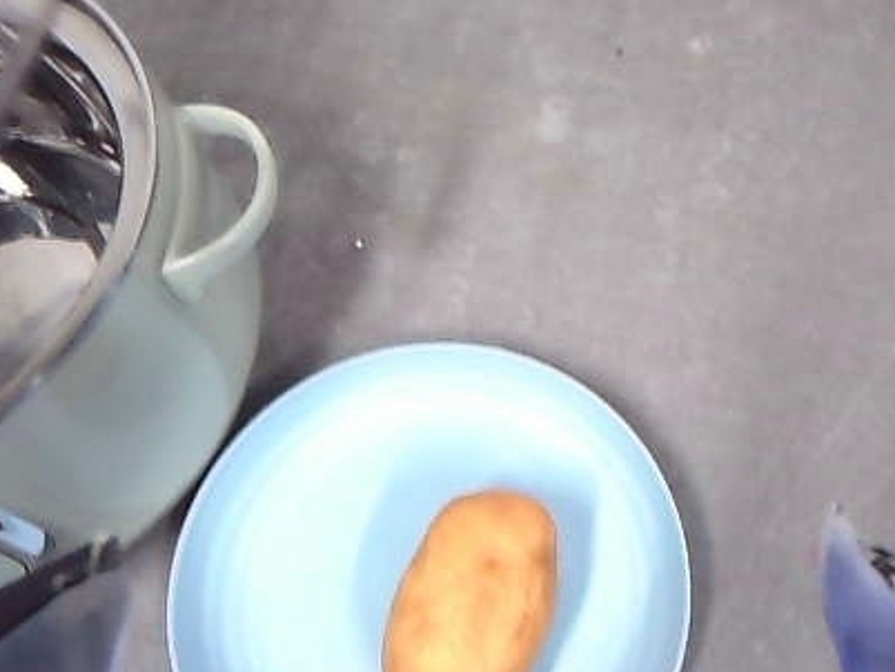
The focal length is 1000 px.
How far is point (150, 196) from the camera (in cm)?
33.8
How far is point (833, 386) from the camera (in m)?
0.428
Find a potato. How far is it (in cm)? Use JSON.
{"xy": [473, 608], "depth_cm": 34.8}
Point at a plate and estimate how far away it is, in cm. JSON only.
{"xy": [315, 508], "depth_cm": 42.2}
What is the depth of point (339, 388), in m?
0.427
